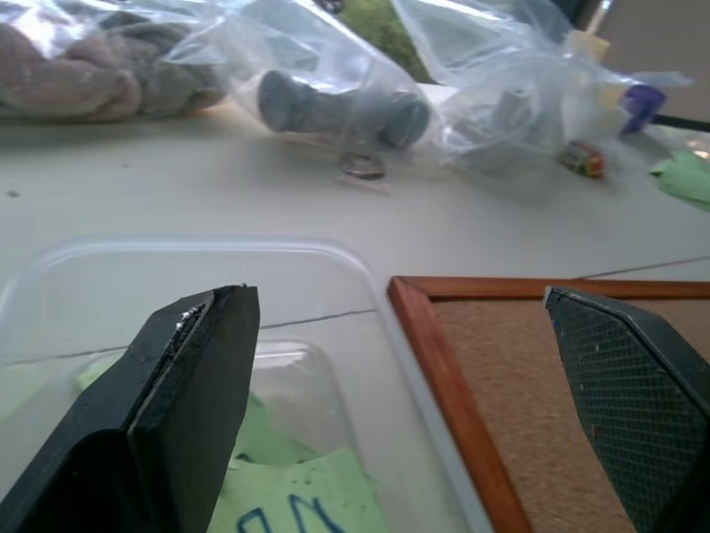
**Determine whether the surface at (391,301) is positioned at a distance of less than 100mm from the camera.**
no

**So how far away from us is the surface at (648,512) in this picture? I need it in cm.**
6.6cm

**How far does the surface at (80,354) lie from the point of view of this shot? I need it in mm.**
198mm

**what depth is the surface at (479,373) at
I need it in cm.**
24.1cm

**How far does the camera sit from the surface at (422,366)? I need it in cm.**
24.0cm

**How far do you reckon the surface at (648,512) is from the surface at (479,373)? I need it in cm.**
17.8cm

